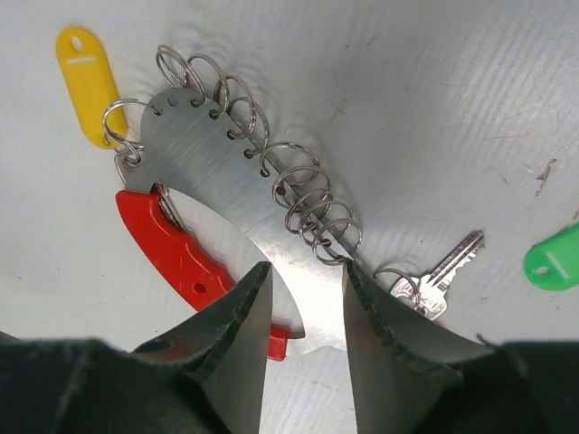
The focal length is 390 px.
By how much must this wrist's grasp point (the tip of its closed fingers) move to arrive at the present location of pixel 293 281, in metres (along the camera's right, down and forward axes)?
(-0.005, 0.012, 0.041)

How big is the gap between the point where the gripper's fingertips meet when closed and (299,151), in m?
0.047

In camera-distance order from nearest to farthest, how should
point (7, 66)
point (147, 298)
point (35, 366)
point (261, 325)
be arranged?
1. point (35, 366)
2. point (261, 325)
3. point (7, 66)
4. point (147, 298)

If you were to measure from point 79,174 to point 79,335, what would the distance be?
0.121 m

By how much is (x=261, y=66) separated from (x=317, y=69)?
2.1cm

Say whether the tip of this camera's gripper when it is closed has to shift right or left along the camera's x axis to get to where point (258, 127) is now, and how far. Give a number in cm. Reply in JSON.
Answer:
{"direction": "left", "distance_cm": 1.9}

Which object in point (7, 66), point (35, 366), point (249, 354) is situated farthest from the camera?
point (7, 66)

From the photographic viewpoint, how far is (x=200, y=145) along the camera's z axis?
0.547 feet

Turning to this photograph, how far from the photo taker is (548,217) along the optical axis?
14.4 cm

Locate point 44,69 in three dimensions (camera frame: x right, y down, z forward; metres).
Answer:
(-0.106, -0.064, 0.174)

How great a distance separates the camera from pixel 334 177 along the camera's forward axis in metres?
0.160

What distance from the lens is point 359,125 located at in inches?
5.82

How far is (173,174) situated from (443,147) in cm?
11.5

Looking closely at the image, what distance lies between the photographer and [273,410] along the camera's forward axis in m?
0.245

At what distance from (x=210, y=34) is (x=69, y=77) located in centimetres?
6.8

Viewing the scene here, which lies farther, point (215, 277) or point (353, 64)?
point (215, 277)

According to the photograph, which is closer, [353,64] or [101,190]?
[353,64]

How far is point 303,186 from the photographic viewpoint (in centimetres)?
16.5

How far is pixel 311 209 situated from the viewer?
16.6 cm

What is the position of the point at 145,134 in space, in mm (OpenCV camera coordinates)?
(-62, -36, 171)

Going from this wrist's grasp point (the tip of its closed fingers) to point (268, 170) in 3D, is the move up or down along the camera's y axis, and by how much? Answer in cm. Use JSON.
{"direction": "up", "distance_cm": 3.9}

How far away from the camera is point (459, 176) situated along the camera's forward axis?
146mm

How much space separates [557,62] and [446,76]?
34 millimetres

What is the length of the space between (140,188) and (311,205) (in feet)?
0.267

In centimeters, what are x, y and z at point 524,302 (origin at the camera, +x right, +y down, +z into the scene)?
(10.2, 3.7, 16.3)

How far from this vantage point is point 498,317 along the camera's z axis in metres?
0.170

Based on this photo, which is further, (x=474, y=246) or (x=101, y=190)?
(x=101, y=190)
